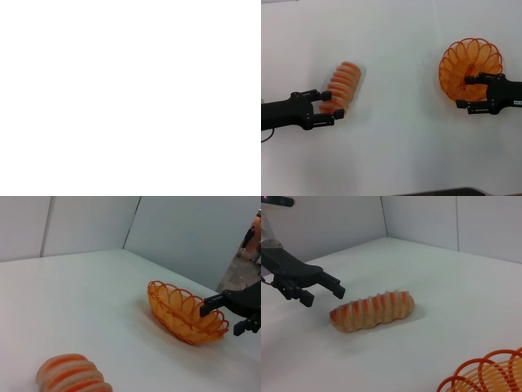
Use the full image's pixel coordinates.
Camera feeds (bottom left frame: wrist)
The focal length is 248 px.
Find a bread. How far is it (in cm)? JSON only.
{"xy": [73, 373], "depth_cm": 23.2}
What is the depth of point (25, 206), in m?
0.464
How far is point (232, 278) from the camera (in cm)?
395.1
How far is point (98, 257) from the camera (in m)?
0.707
